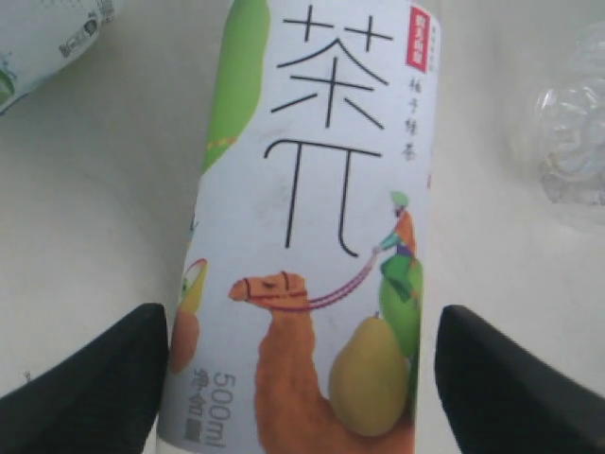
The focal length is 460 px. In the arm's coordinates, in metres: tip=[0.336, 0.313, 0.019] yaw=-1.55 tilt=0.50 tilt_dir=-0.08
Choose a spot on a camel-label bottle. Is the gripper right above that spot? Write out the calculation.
Camel-label bottle: pixel (313, 188)
Spot straight below the gripper: (306, 339)
Error right in the image ≈ -0.001 m
Error up in the image ≈ 0.036 m
Image right, in the arm's axes = (cos(yaw), sin(yaw)) = (cos(-1.55), sin(-1.55)) = (0.021, -1.000)
Image up, in the arm's axes = (-sin(yaw), cos(yaw)) = (1.000, 0.021)
Move = error right × image right + error up × image up = -0.001 × (0.021, -1.000) + 0.036 × (1.000, 0.021) = (0.036, 0.002) m
New position = tip + move = (0.336, 0.313) + (0.036, 0.002) = (0.372, 0.315) m
Length of the move = √(0.036² + 0.002²) = 0.036 m
Lined up (within 0.02 m)? 0.036 ≥ 0.02, so no
